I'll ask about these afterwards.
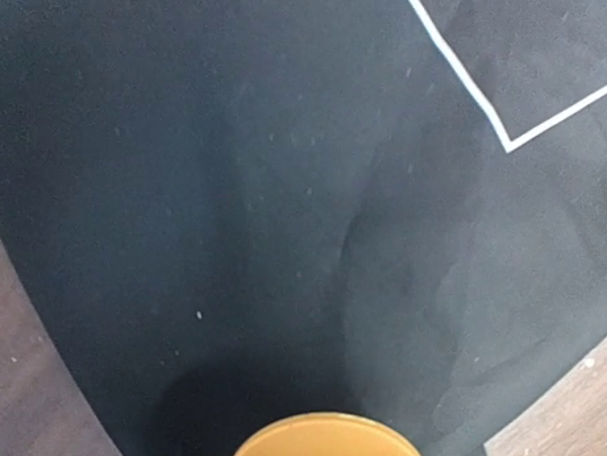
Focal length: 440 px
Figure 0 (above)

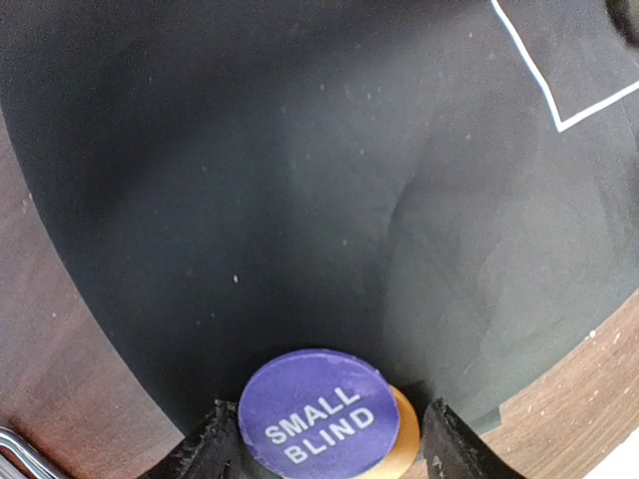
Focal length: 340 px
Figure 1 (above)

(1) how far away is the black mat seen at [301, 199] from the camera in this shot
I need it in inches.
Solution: 3.1
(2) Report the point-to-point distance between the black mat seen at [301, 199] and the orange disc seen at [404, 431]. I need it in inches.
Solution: 2.8
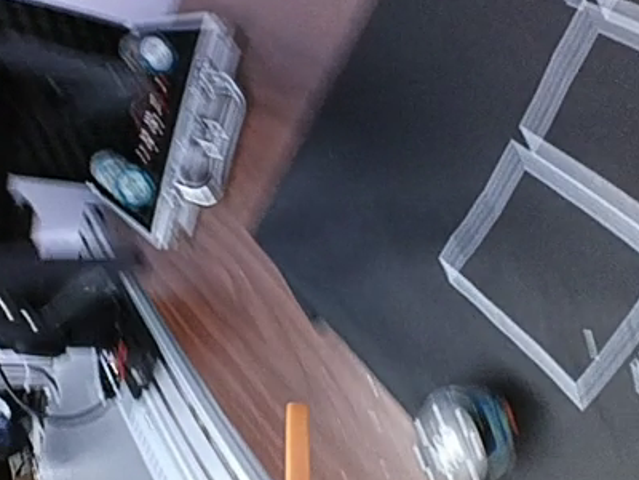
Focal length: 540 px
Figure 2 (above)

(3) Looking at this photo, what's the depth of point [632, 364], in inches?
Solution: 7.7
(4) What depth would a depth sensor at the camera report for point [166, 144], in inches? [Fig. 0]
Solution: 4.7
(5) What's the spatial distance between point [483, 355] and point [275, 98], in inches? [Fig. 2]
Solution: 9.8
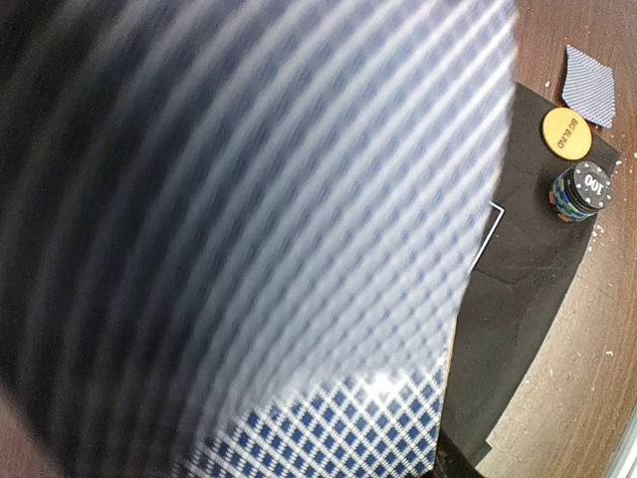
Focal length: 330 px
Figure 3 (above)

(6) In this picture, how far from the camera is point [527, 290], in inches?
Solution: 8.3
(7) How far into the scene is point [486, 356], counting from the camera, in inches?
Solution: 8.0
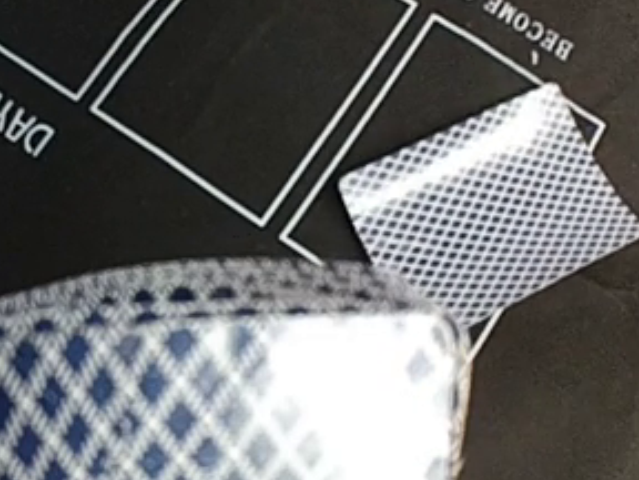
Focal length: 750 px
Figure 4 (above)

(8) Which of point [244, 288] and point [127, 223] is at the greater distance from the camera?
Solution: point [127, 223]
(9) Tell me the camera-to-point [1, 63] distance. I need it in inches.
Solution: 9.5
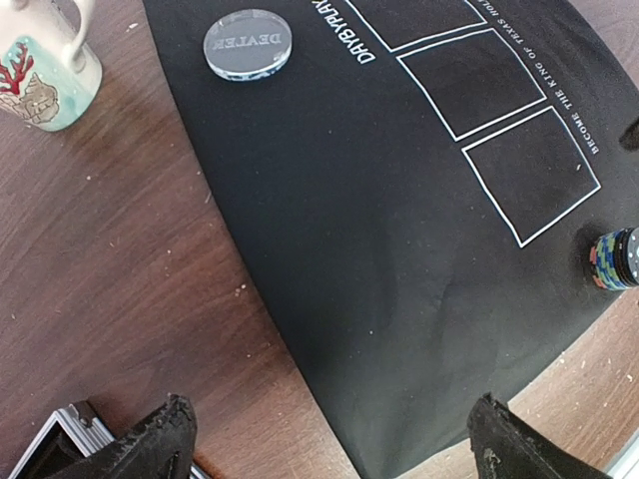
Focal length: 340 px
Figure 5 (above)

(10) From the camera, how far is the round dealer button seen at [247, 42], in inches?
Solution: 7.5
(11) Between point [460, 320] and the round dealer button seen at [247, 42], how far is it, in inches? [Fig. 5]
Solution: 8.6
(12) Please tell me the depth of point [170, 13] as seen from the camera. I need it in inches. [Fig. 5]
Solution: 7.9
